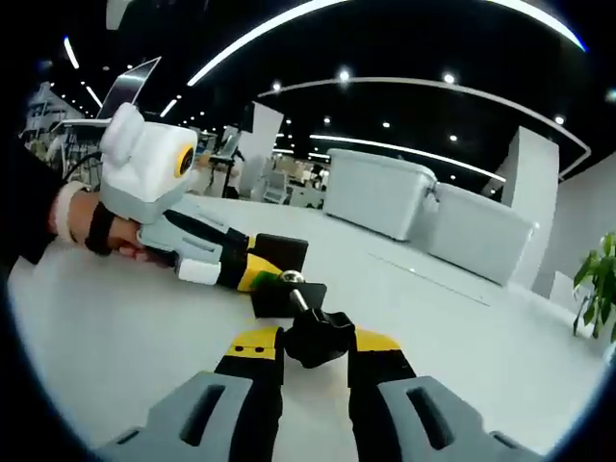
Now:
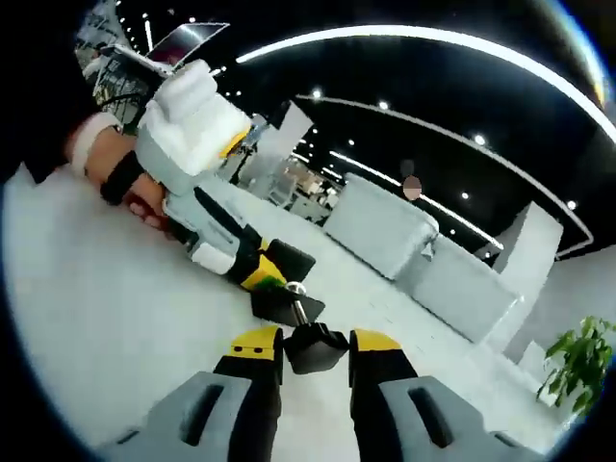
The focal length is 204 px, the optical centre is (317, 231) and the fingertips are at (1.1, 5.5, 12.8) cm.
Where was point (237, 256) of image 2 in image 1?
[221, 262]
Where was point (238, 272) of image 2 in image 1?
[230, 278]
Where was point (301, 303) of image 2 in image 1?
[300, 291]
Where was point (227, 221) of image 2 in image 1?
[207, 232]
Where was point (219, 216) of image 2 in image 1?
[198, 229]
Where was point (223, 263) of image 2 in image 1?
[210, 272]
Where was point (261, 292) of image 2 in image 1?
[260, 290]
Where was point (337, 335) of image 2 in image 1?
[338, 317]
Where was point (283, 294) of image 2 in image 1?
[283, 285]
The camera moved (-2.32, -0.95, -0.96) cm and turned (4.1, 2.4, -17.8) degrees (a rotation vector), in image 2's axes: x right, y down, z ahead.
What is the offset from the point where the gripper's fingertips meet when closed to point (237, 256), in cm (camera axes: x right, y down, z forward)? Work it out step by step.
Same point in image 1: (221, 262)
Lens distortion: too large to triangulate
Estimated depth: about 14.3 cm
Right of the camera: about -6.0 cm
Down from the camera: about 1.9 cm
Offset = (right, down, depth) - fingertips = (-6.0, 1.9, 14.3) - (1.1, 5.5, 12.8) = (-7.1, -3.6, 1.5) cm
Is that point where the fingertips would close? no
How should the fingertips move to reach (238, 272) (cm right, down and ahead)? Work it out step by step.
Same point in image 1: (230, 278)
Lens distortion: too large to triangulate
Estimated depth: about 15.3 cm
Right of the camera: about -6.4 cm
Down from the camera: about 3.3 cm
Offset = (right, down, depth) - fingertips = (-6.4, 3.3, 15.3) - (1.1, 5.5, 12.8) = (-7.5, -2.2, 2.5) cm
Is that point where the fingertips would close? no
